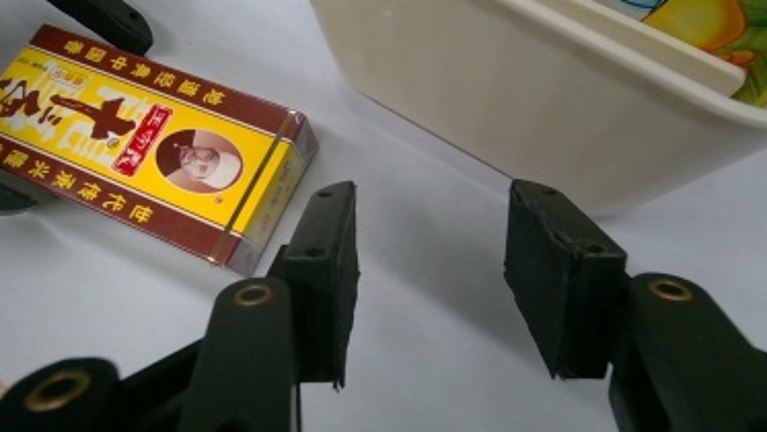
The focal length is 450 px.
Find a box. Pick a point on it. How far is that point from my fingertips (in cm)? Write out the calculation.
Where the fingertips would meet: at (429, 211), depth ≈ 11.2 cm
Box: at (165, 149), depth ≈ 15.6 cm
Ahead = object depth - fingertip depth = 15.6 - 11.2 = 4.4 cm
Right of the fingertips ≈ -8.9 cm
Down from the fingertips ≈ -1.9 cm
Straight-line distance = sqrt(ahead^2 + right^2 + down^2) = sqrt(4.4^2 + (-8.9)^2 + (-1.9)^2) = 10.1 cm
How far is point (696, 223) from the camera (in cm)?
16.5
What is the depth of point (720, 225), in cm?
16.4
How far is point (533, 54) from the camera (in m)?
0.095
